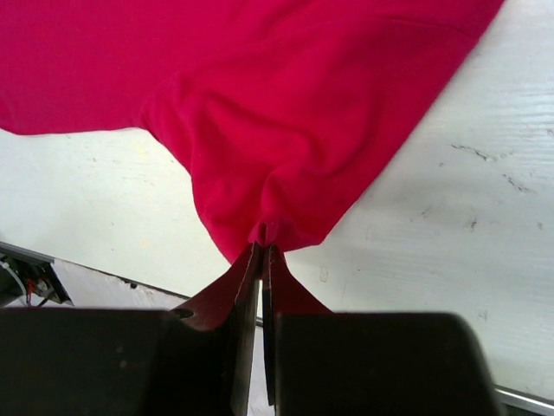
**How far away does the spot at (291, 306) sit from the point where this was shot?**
0.079 metres.

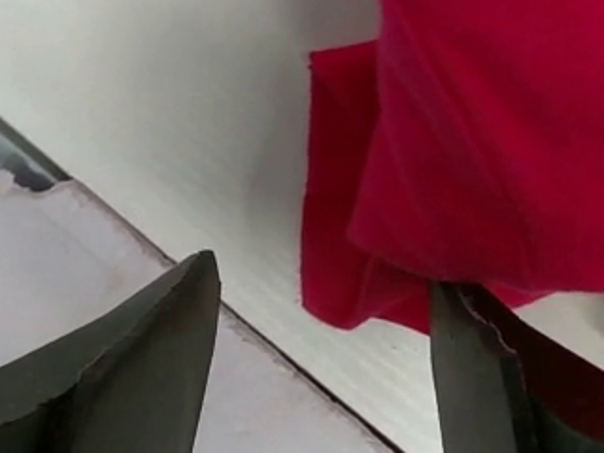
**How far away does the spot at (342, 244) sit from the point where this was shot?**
0.159 metres.

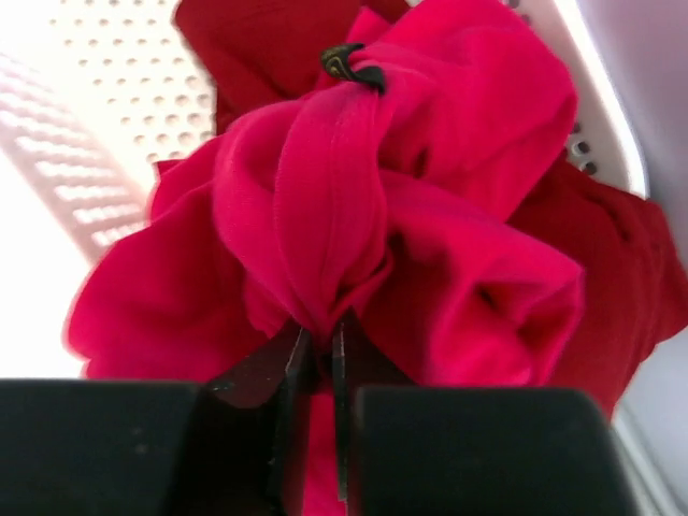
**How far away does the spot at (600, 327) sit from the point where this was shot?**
0.184 metres.

